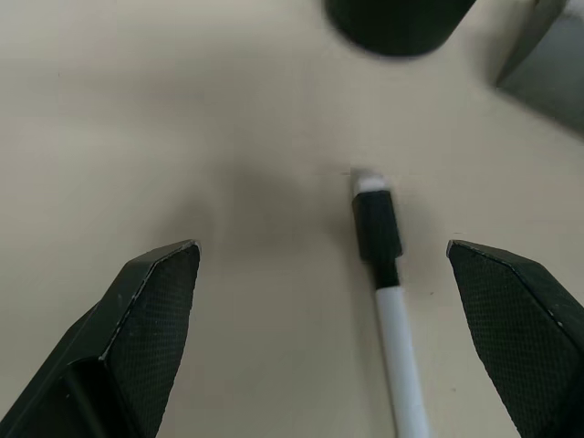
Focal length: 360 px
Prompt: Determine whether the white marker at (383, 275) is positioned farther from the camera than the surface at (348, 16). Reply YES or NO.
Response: NO

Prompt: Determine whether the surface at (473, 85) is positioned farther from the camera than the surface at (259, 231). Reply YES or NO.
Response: YES

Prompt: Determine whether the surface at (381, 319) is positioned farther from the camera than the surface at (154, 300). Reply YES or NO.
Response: YES

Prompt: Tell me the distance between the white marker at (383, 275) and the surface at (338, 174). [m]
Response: 0.038 metres

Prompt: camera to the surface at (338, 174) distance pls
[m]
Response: 0.128 metres

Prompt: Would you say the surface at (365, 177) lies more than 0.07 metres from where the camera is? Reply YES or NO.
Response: YES

